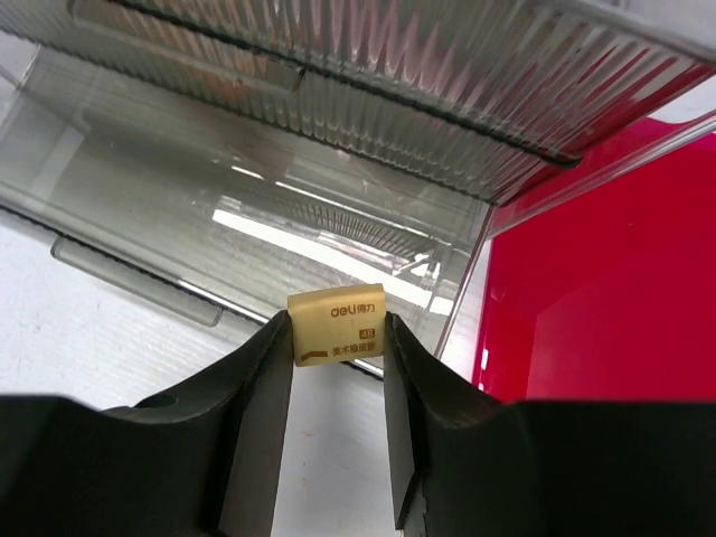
The camera is separated from the spot at 168,160 by 22.8 centimetres.
Judging by eye, the spot at 366,132 is 15.3 centimetres from the camera.
The distance from the camera to the spot at 659,96 is 9.9 centimetres.
Out of the spot at 468,106 and the spot at 199,329, the one further from the camera is the spot at 199,329.
Looking through the camera, the spot at 601,79 is about 10.0 centimetres away.
The picture puts the spot at 369,200 at a depth of 23.2 centimetres.
